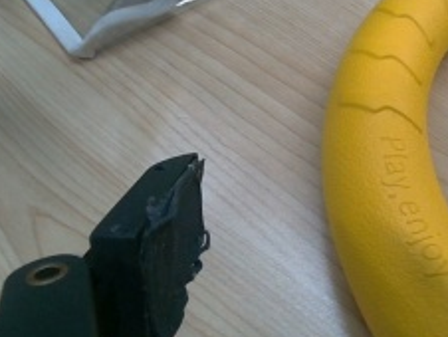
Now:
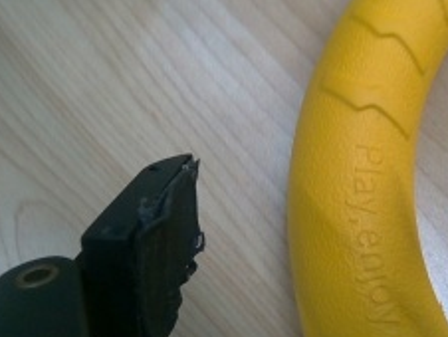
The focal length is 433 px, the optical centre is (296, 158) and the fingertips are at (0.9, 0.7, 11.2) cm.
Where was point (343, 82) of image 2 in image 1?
[358, 95]
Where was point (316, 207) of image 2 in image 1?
[352, 192]
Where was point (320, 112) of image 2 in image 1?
[342, 121]
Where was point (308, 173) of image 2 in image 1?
[340, 168]
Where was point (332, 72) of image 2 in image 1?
[346, 91]
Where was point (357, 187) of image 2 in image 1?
[389, 169]
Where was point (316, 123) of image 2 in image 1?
[340, 130]
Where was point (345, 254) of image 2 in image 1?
[391, 224]
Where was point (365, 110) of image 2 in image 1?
[381, 111]
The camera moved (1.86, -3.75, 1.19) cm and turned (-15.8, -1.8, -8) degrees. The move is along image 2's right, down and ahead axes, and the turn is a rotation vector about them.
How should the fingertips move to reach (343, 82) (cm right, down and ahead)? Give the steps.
Match in image 1: (358, 95)
Lens distortion: small
Without the rotation = (358, 95) rotated by (15.8, 1.8, 8) degrees = (395, -24)
Disparity in y = -24 - 82 = -106 px
Pixels from centre = -24 - 158 = -182 px
Depth = (focal length * move down - pixels from centre * move ahead) / disparity = (433 * (-3.75) - (-182) * 1.19) / (-106) = (-1623.75 - (-216.58)) / (-106) = -1407.17 / (-106) = 13.3 cm
Right of the camera = (x - centre x) * depth / focal length = (343 - 296) * 13.3 / 433 = 1.4 cm
Down from the camera = (y - centre y) * depth / focal length = (82 - 158) * 13.3 / 433 = -2.3 cm
From the fingertips = (right, down, depth) - fingertips = (1.4, -2.3, 13.3) - (0.9, 0.7, 11.2) = (0.5, -3.0, 2.1) cm
Would the fingertips close on that exact spot? no
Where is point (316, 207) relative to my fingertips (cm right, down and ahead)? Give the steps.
Match in image 1: (352, 192)
Lens distortion: small
Without the rotation = (352, 192) rotated by (15.8, 1.8, 8) degrees = (370, 80)
Disparity in y = 80 - 207 = -127 px
Pixels from centre = 80 - 158 = -78 px
Depth = (focal length * move down - pixels from centre * move ahead) / disparity = (433 * (-3.75) - (-78) * 1.19) / (-127) = (-1623.75 - (-92.82)) / (-127) = -1530.93 / (-127) = 12.1 cm
Right of the camera = (x - centre x) * depth / focal length = (316 - 296) * 12.1 / 433 = 0.6 cm
Down from the camera = (y - centre y) * depth / focal length = (207 - 158) * 12.1 / 433 = 1.4 cm
From the fingertips = (right, down, depth) - fingertips = (0.6, 1.4, 12.1) - (0.9, 0.7, 11.2) = (-0.3, 0.7, 0.9) cm
Would the fingertips close on that exact spot? maybe
